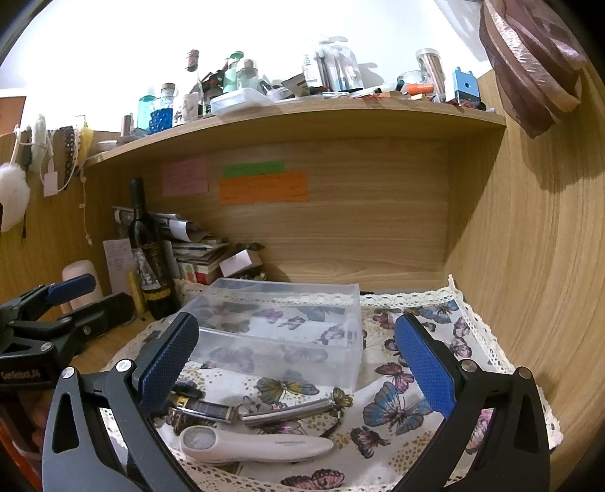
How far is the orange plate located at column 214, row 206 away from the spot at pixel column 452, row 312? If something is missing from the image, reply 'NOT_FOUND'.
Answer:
NOT_FOUND
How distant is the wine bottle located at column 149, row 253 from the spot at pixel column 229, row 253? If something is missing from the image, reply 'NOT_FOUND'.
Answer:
16.7 cm
